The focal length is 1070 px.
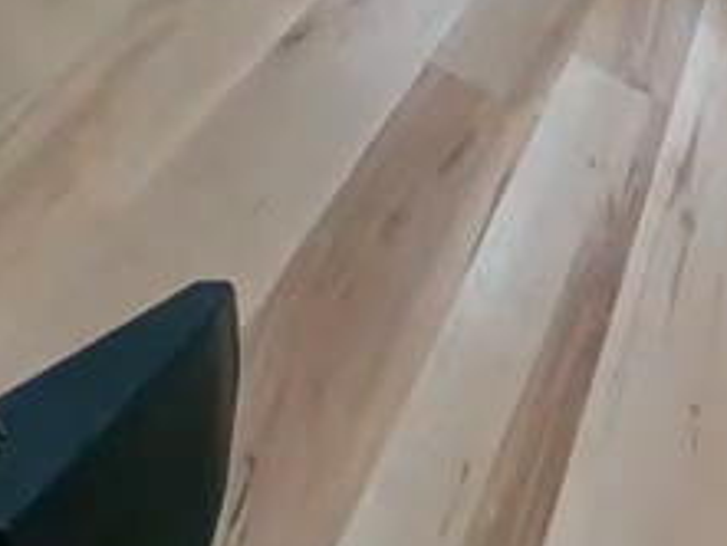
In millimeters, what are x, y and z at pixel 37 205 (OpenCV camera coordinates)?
(-82, -18, 279)

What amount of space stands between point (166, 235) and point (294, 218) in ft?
0.122

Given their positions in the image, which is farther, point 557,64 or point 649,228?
point 557,64

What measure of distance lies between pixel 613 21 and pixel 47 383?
0.383 m

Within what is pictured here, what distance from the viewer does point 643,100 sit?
15.71 inches

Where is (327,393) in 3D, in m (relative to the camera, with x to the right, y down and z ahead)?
(-0.008, 0.029, 0.270)

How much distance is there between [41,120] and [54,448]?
0.241 metres

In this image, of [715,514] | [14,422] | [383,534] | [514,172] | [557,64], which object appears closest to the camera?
[14,422]

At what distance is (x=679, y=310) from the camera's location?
32.9 centimetres

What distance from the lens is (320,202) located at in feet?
1.019

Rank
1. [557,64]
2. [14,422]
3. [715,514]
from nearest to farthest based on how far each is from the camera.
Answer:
[14,422] → [715,514] → [557,64]

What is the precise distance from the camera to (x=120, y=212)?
0.937ft

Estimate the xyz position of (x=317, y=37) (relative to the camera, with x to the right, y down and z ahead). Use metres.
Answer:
(-0.015, -0.080, 0.360)

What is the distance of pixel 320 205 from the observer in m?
0.310

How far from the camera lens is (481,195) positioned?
0.334 metres

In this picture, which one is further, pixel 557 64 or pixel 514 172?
pixel 557 64

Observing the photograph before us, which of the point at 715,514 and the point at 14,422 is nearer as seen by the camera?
the point at 14,422

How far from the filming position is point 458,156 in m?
0.343

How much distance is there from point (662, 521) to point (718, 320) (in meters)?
0.082

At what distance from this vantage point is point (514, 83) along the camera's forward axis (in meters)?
0.379

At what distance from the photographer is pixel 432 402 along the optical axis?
0.278 meters
